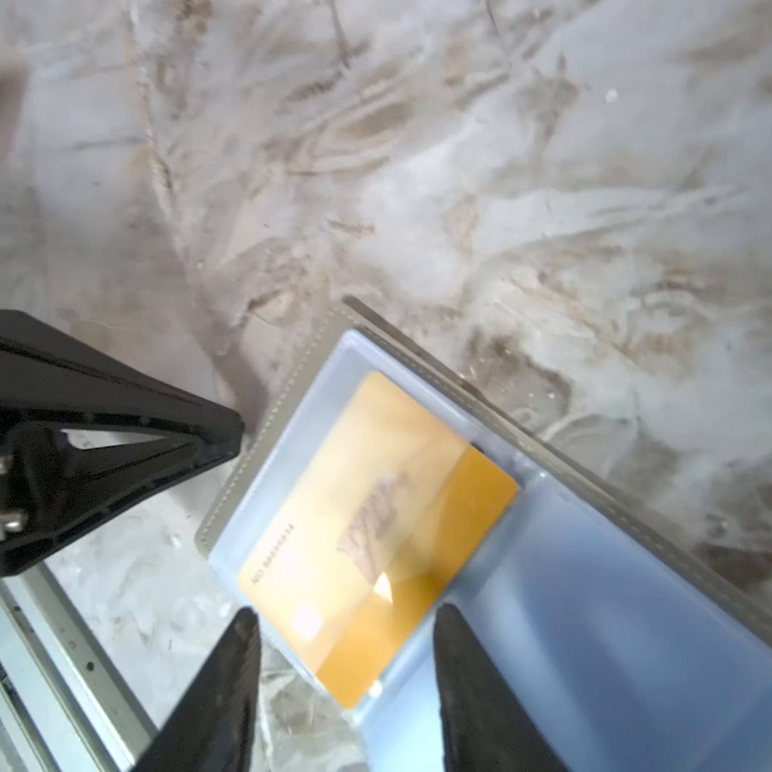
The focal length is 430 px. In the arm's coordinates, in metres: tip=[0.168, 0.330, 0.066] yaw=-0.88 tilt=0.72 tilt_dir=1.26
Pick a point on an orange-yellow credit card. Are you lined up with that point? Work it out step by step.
Orange-yellow credit card: pixel (397, 500)
Spot straight below the gripper: (396, 582)
Error right in the image ≈ 0.001 m
Error up in the image ≈ 0.022 m
Image right, in the arm's axes = (cos(yaw), sin(yaw)) = (cos(-0.88), sin(-0.88)) = (0.637, -0.771)
Image up, in the arm's axes = (-sin(yaw), cos(yaw)) = (0.771, 0.637)
Move = error right · image right + error up · image up = 0.001 · (0.637, -0.771) + 0.022 · (0.771, 0.637) = (0.018, 0.013) m
New position = tip + move = (0.168, 0.330) + (0.018, 0.013) = (0.186, 0.343) m
Length of the move = √(0.018² + 0.013²) = 0.022 m
Lined up (within 0.02 m)? 0.022 ≥ 0.02, so no
